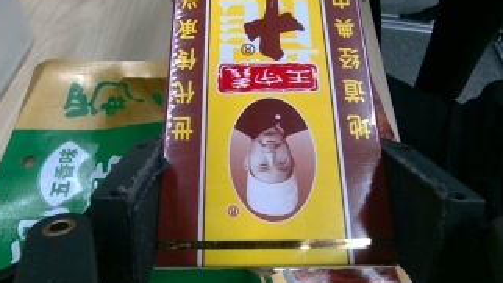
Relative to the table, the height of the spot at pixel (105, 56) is 0 centimeters.
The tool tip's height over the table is 8 centimeters.
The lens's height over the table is 17 centimeters.
